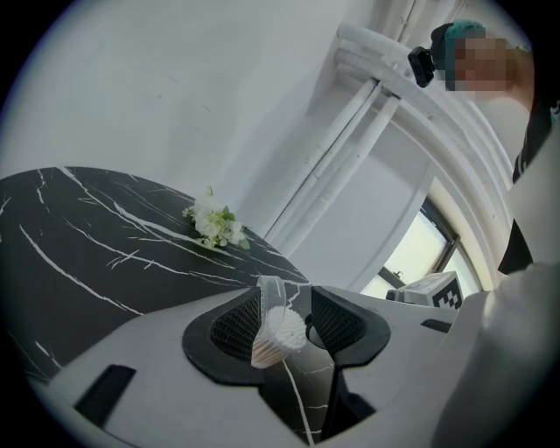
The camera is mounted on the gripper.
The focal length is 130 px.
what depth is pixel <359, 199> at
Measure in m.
0.812 m from the camera.

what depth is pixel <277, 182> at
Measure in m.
0.874 m from the camera.

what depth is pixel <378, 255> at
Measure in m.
0.808 m from the camera.

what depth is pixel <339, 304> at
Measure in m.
0.072 m from the camera.

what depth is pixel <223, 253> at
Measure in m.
0.280 m from the camera.

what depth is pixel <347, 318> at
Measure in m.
0.063 m from the camera.

